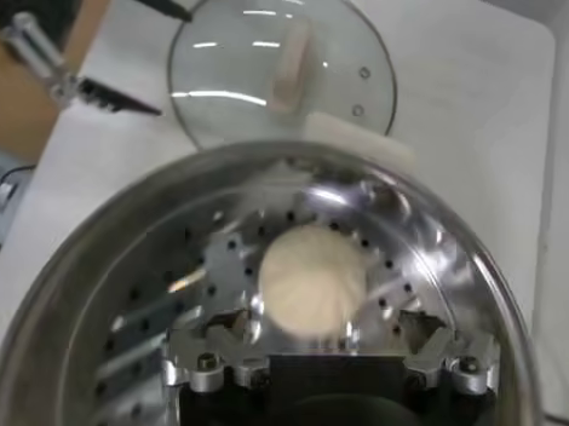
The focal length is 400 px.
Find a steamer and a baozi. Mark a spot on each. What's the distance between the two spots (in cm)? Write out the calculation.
Steamer: pixel (107, 291), depth ≈ 26.5 cm
Baozi: pixel (312, 278), depth ≈ 25.3 cm
Difference in the image plane ≈ 13.8 cm
Depth difference = 26.5 − 25.3 = 1.2 cm
Distance = √(difference in the image plane² + depth difference²) = √(13.8² + 1.2²) = 13.9 cm
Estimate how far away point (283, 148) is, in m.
0.25
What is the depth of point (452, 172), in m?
0.51
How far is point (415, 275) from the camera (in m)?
0.30
